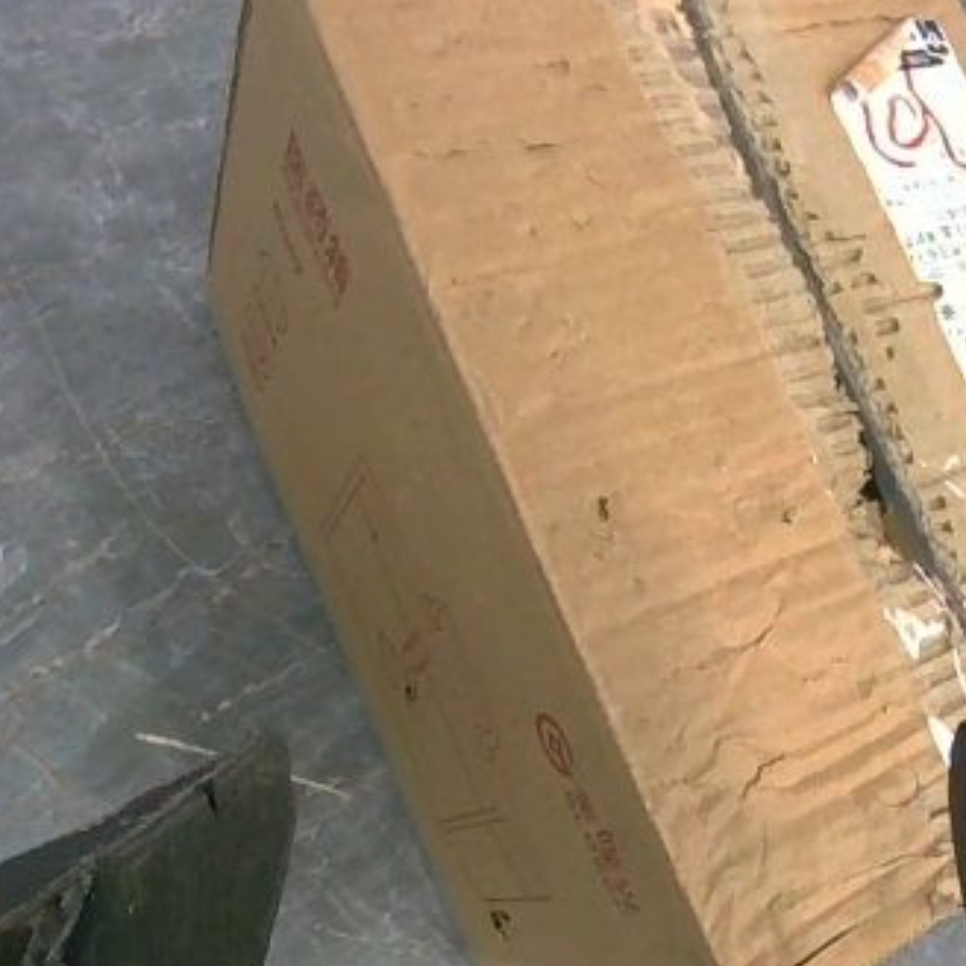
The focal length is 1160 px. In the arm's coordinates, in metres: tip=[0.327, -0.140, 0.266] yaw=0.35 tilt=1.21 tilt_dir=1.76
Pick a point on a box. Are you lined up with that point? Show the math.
Box: pixel (594, 345)
Going straight down, the gripper lands at: (323, 893)
Error right in the image ≈ 0.021 m
Error up in the image ≈ 0.100 m
Image right, in the arm's axes = (cos(yaw), sin(yaw)) = (cos(0.35), sin(0.35)) = (0.939, 0.343)
Image up, in the arm's axes = (-sin(yaw), cos(yaw)) = (-0.343, 0.939)
Move = error right × image right + error up × image up = 0.021 × (0.939, 0.343) + 0.100 × (-0.343, 0.939) = (-0.015, 0.101) m
New position = tip + move = (0.327, -0.140) + (-0.015, 0.101) = (0.312, -0.039) m
Distance to move = √((-0.015)² + 0.101²) = 0.102 m
Lined up (within 0.02 m)? 0.102 ≥ 0.02, so no
